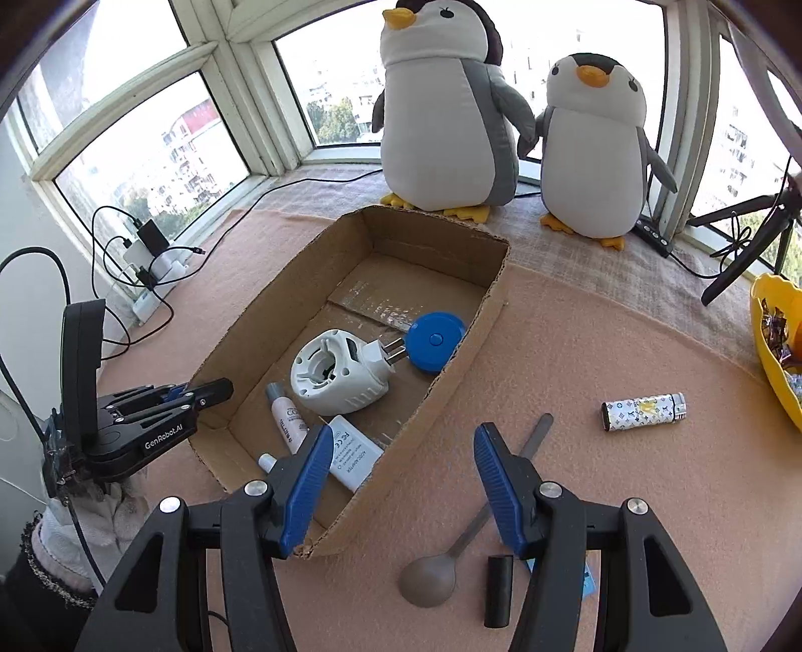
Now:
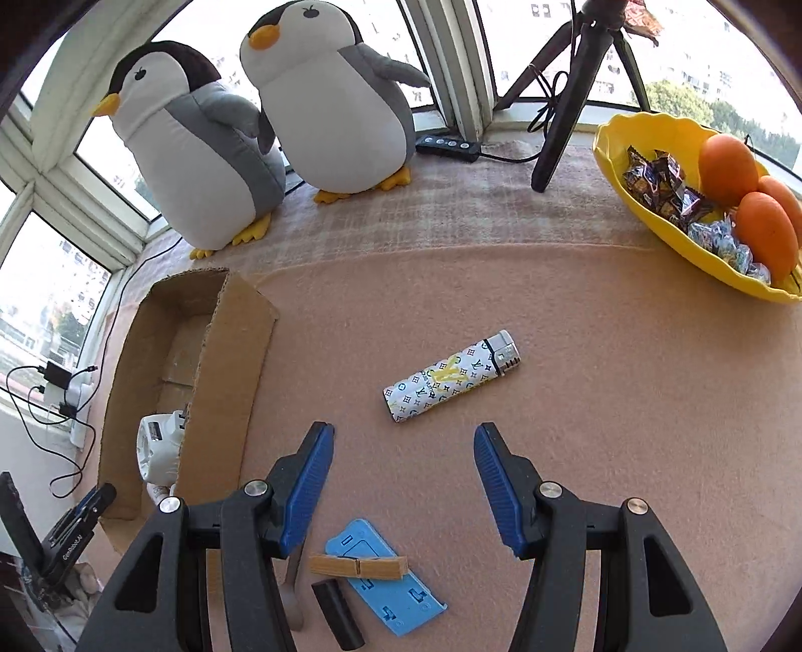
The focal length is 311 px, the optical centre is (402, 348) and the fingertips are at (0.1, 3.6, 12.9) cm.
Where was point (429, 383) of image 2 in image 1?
[637, 409]
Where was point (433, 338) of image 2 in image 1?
[636, 380]
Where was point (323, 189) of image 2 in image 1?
[555, 216]
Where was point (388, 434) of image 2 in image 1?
[595, 438]
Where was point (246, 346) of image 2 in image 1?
[488, 314]
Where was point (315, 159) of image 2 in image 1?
[571, 191]
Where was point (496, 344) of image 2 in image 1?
[676, 400]
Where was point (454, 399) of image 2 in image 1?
[645, 428]
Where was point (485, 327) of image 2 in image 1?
[667, 386]
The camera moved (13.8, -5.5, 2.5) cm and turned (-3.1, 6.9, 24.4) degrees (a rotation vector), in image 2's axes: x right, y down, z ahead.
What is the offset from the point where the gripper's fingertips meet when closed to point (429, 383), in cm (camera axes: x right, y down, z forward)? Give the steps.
In image 1: (637, 409)
Lens distortion: too large to triangulate
Depth ~ 17.3 cm
Right of the camera = (x - centre x) * depth / focal length = (429 - 402) * 17.3 / 311 = 1.5 cm
Down from the camera = (y - centre y) * depth / focal length = (383 - 348) * 17.3 / 311 = 1.9 cm
Offset = (right, down, depth) - fingertips = (1.5, 1.9, 17.3) - (0.1, 3.6, 12.9) = (1.4, -1.7, 4.4) cm
Between the fingers? no
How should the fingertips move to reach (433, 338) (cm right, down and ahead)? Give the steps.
In image 1: (636, 380)
Lens distortion: too large to triangulate
Depth ~ 19.5 cm
Right of the camera = (x - centre x) * depth / focal length = (433 - 402) * 19.5 / 311 = 1.9 cm
Down from the camera = (y - centre y) * depth / focal length = (338 - 348) * 19.5 / 311 = -0.6 cm
Offset = (right, down, depth) - fingertips = (1.9, -0.6, 19.5) - (0.1, 3.6, 12.9) = (1.8, -4.2, 6.6) cm
Between the fingers? no
